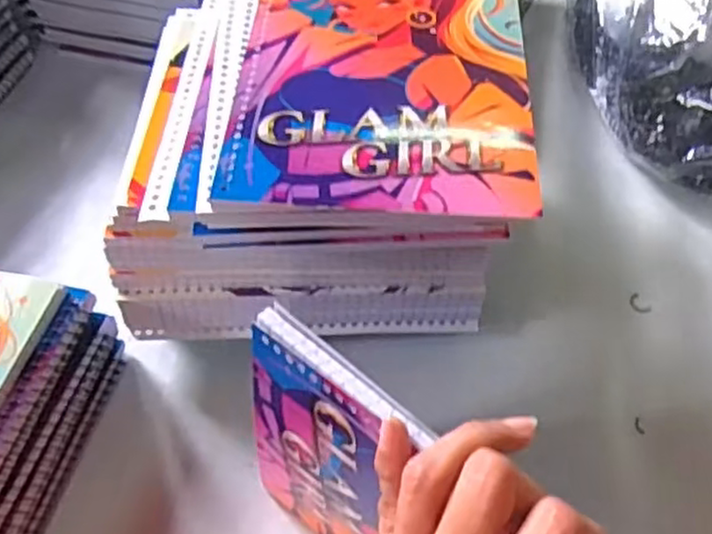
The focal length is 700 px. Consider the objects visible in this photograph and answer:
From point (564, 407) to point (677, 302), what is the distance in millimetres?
116

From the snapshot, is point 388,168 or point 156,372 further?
point 156,372

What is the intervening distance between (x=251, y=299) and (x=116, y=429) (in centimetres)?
10.4

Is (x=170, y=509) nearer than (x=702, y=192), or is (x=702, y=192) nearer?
(x=170, y=509)

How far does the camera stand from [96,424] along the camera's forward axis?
404mm

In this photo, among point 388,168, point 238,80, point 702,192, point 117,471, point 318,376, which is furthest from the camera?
point 702,192

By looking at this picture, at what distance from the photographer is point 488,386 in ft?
1.327

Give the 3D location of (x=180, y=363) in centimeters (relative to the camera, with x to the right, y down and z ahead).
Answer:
(-10.2, 5.6, 42.8)

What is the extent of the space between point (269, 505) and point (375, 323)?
11.1 centimetres

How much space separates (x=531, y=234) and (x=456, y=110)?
0.506 ft

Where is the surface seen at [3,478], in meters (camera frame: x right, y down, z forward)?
(-0.157, 0.094, 0.338)

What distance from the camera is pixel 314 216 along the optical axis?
1.030 ft

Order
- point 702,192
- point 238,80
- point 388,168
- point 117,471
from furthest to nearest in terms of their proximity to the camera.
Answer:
1. point 702,192
2. point 117,471
3. point 238,80
4. point 388,168

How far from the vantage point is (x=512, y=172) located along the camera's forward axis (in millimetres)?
319

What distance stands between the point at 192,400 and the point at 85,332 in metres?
0.071

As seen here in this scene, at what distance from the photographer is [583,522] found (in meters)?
0.214

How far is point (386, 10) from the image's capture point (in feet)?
1.260

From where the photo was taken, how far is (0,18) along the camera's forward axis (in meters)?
0.548

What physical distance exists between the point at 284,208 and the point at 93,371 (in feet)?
0.516

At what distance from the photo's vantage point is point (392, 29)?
0.376 metres

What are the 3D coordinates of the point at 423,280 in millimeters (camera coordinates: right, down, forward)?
(37, 7, 384)

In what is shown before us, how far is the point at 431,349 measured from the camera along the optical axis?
415 mm
